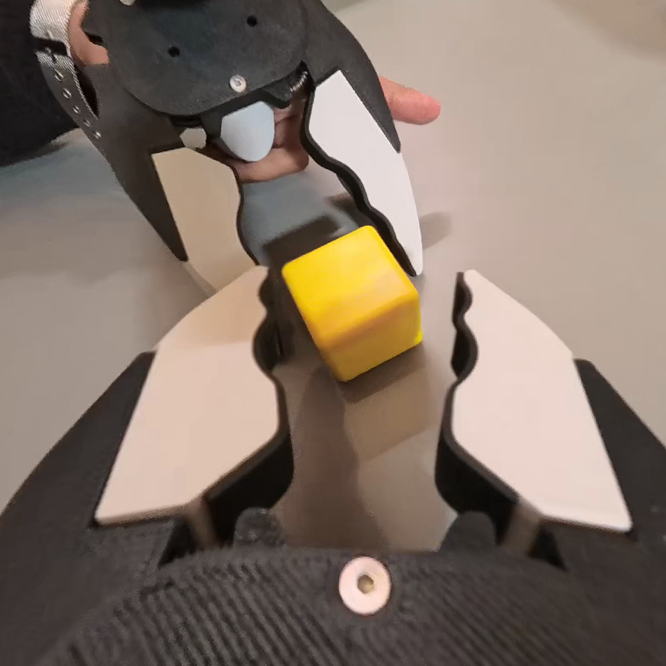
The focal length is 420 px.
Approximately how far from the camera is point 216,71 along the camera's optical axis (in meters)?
0.15

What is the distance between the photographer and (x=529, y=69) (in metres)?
0.25

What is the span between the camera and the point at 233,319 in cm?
10.5

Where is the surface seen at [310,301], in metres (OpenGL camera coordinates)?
(-0.007, 0.012, -0.155)

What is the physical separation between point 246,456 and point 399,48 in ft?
1.04

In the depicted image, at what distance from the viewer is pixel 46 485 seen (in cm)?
7.1

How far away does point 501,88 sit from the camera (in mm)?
246

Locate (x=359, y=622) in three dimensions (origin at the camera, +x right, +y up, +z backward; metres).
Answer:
(0.003, -0.032, -0.050)

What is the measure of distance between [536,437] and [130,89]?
163 millimetres

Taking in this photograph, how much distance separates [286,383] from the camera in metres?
0.19

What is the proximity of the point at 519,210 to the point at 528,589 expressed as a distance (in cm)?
19.3

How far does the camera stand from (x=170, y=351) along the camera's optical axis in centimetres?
9.6

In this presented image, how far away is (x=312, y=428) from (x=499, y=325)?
10.2 centimetres

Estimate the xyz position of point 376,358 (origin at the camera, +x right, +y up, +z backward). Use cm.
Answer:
(1.9, -1.0, -17.2)

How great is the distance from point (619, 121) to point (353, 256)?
0.19m

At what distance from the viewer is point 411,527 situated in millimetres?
155

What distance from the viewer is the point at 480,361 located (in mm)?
89
